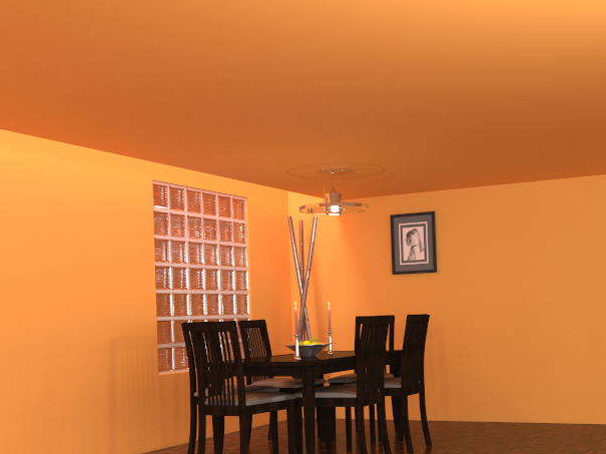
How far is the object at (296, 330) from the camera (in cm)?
495.3
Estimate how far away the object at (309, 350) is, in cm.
522.2
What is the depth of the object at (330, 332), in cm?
547.8
